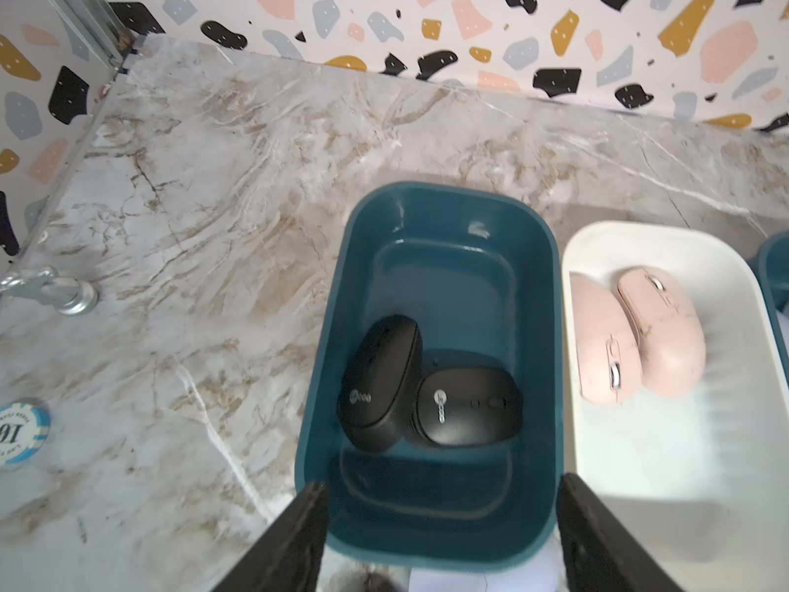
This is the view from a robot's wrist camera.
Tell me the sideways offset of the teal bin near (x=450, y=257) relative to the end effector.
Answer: Just about 1.3 cm right.
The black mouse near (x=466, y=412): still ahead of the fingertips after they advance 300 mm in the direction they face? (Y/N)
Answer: N
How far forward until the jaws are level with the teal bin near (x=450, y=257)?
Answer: 23.5 cm from the fingertips.
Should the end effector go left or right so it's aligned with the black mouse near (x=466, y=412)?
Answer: The answer is right.
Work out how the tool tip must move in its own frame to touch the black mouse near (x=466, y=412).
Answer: Move the gripper 2.2 cm right, 8.7 cm down and 12.5 cm forward.
